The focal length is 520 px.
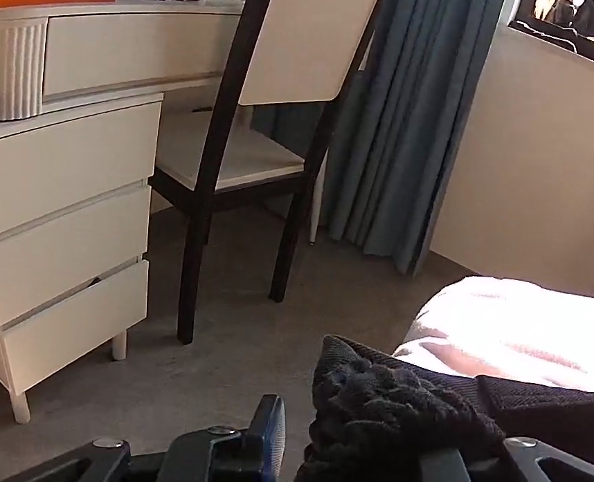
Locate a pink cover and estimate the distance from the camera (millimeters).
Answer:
[561, 335], 334 millimeters

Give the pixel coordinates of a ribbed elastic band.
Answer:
[388, 410]

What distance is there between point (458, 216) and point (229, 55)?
0.991 m

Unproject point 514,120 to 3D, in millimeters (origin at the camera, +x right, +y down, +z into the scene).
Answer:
(637, -366, 1411)

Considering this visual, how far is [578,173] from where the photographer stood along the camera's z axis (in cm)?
134.3

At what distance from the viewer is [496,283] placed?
0.420 m

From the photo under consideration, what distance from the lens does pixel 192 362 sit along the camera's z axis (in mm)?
1143

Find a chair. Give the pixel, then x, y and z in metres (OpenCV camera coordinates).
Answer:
(278,120), at (-0.060, -0.385, 1.628)

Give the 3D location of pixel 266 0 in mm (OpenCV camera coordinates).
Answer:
(-52, -401, 796)

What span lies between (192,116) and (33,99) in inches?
23.95

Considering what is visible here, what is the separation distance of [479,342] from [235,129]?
41.86 inches

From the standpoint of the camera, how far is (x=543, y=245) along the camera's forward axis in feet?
4.771

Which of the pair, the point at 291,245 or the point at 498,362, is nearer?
the point at 498,362

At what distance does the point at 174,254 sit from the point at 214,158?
22.44 inches

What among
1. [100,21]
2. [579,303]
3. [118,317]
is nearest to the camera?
[579,303]

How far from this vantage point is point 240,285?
143.8 cm

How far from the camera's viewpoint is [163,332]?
3.959ft

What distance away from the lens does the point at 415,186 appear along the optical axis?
1.584 m

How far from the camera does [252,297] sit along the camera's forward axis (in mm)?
1405

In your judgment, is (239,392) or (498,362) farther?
(239,392)

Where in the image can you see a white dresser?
(43,169)
